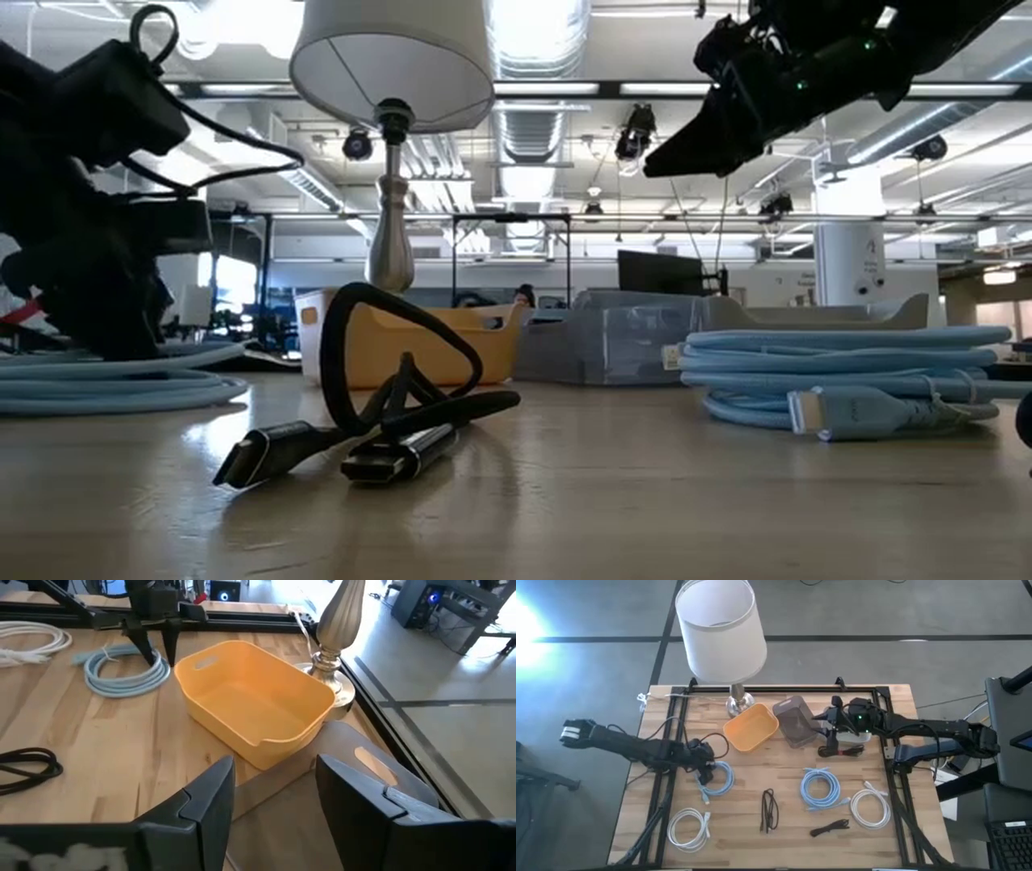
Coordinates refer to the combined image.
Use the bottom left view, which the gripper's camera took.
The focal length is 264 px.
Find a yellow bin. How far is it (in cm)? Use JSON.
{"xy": [254, 693], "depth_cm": 45.6}
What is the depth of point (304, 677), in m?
0.381
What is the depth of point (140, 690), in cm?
42.7
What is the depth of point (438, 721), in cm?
186.3
